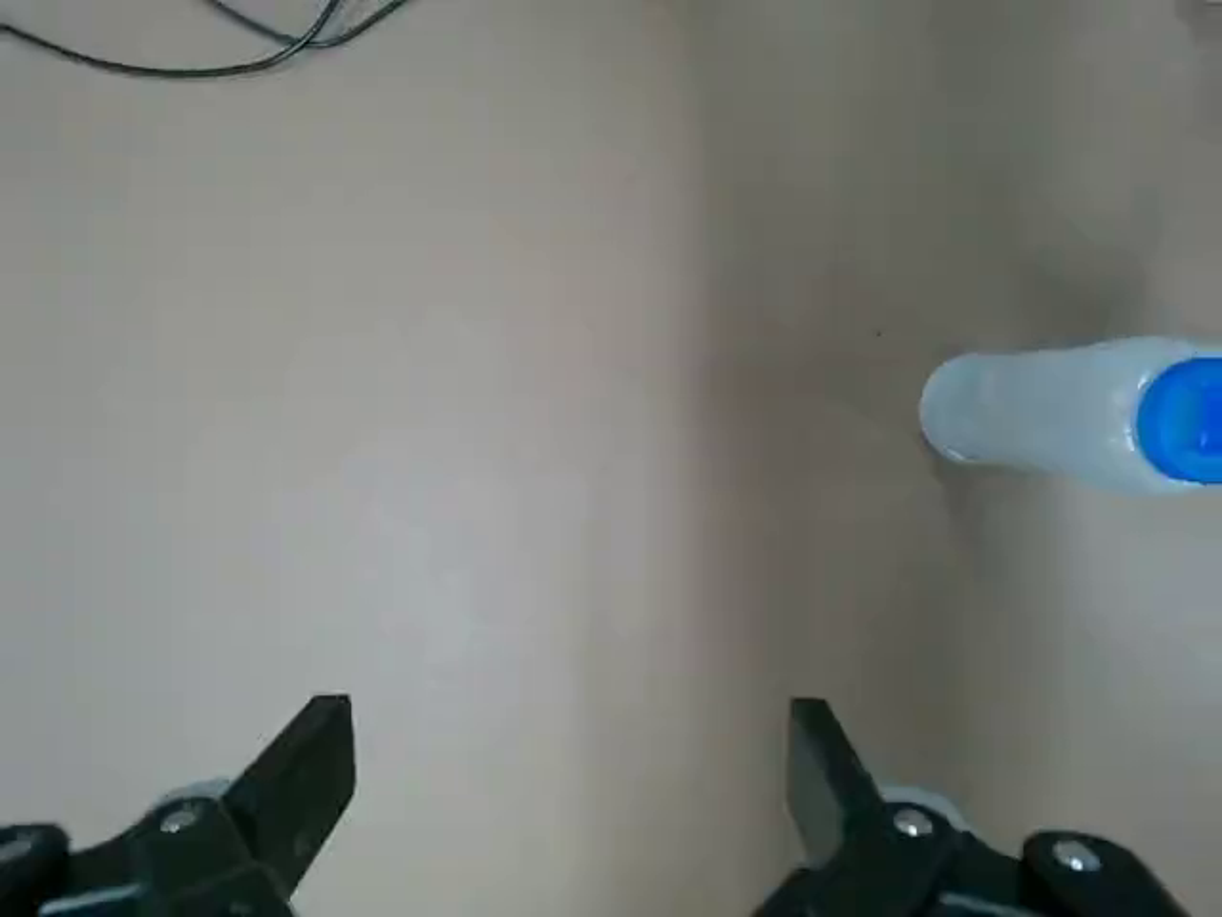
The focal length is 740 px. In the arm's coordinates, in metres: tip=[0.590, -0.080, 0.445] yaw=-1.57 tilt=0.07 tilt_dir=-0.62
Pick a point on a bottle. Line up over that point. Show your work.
Bottle: at (1121, 415)
Spot straight below the gripper: (592, 492)
Gap right in the image ≈ 0.270 m
Gap up in the image ≈ 0.060 m
Image right, in the arm's axes = (cos(yaw), sin(yaw)) = (cos(-1.57), sin(-1.57)) = (0.001, -1.000)
Image up, in the arm's axes = (-sin(yaw), cos(yaw)) = (1.000, 0.001)
Move = gap right * image right + gap up * image up = 0.270 * (0.001, -1.000) + 0.060 * (1.000, 0.001) = (0.060, -0.270) m
Target = tip + move = (0.590, -0.080) + (0.060, -0.270) = (0.650, -0.350) m
Length of the move = sqrt(0.060^2 + (-0.270)^2) = 0.277 m
Lined up to begin with (within 0.02 m)? 0.277 >= 0.02, so no
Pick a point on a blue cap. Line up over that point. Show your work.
Blue cap: at (1180, 402)
Spot straight below the gripper: (592, 492)
Gap right in the image ≈ 0.282 m
Gap up in the image ≈ 0.066 m
Image right, in the arm's axes = (cos(yaw), sin(yaw)) = (cos(-1.57), sin(-1.57)) = (0.001, -1.000)
Image up, in the arm's axes = (-sin(yaw), cos(yaw)) = (1.000, 0.001)
Move = gap right * image right + gap up * image up = 0.282 * (0.001, -1.000) + 0.066 * (1.000, 0.001) = (0.066, -0.282) m
Target = tip + move = (0.590, -0.080) + (0.066, -0.282) = (0.656, -0.362) m
Length of the move = sqrt(0.066^2 + (-0.282)^2) = 0.290 m
Lined up to begin with (within 0.02 m)? 0.290 >= 0.02, so no
